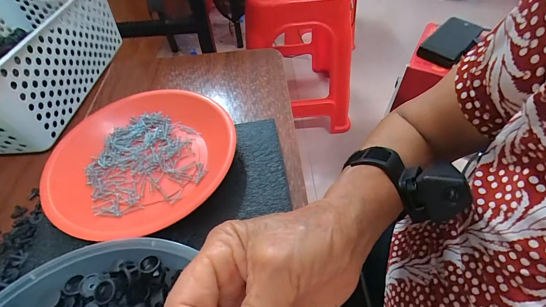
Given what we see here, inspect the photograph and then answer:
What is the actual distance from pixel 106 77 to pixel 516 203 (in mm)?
534

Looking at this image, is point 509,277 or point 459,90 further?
point 459,90

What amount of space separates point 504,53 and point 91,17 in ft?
1.629

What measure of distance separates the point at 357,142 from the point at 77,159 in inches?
35.32

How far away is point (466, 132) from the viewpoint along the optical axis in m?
0.244

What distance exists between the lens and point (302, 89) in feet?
3.794

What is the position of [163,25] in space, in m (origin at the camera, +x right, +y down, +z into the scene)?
(-0.226, -0.264, 0.579)

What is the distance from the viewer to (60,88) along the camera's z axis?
359 millimetres

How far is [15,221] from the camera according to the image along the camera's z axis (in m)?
0.292

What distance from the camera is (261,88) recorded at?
415 millimetres

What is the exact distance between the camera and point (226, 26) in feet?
4.142

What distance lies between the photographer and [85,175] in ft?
1.000

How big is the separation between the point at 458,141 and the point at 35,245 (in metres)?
0.410

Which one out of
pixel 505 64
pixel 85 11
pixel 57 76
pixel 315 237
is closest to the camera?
pixel 315 237

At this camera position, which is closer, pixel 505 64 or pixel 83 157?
pixel 505 64

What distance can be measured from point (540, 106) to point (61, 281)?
1.180ft

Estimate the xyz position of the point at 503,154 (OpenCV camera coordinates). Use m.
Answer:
(0.173, 0.000, 0.212)

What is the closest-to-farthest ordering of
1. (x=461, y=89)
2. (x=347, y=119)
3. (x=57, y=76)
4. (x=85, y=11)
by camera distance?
(x=461, y=89), (x=57, y=76), (x=85, y=11), (x=347, y=119)

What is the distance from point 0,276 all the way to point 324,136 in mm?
896

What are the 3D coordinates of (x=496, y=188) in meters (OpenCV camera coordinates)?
(0.170, 0.027, 0.214)

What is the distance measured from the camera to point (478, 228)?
0.720 ft

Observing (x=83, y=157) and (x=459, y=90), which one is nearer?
(x=459, y=90)

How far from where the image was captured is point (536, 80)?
0.592 ft
